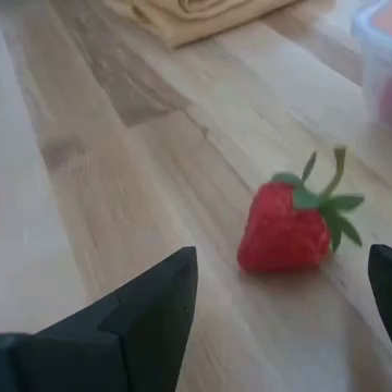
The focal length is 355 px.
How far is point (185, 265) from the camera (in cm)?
9.1
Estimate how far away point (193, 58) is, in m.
0.239
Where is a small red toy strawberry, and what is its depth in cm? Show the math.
Pixel: (284, 226)
Endpoints: (280, 173), (315, 268)
Apparent size = √((315 - 280)² + (268 - 173)²) = 101 px
True size ≈ 3.6 cm
Depth = focal length × true size / apparent size = 355 × 3.6 / 101 = 12.7 cm
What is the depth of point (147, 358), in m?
0.068
